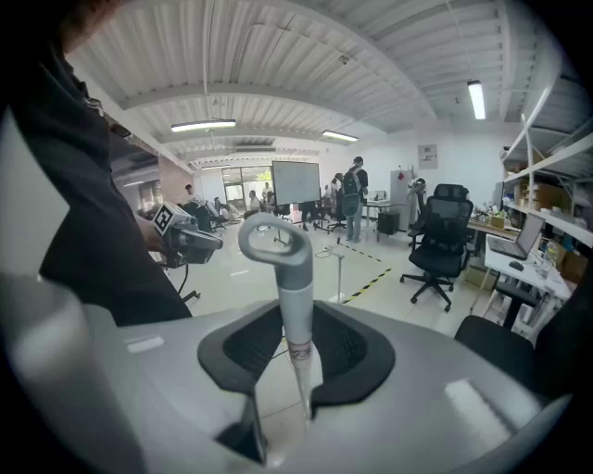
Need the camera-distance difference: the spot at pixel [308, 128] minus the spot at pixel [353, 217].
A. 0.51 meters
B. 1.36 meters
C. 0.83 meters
C
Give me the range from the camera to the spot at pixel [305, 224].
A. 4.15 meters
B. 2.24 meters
A
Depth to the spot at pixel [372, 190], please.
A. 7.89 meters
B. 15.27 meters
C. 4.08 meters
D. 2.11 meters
C
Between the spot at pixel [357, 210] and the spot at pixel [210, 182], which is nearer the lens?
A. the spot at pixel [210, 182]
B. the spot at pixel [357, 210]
B
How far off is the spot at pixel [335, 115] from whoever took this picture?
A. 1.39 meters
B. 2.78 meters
B
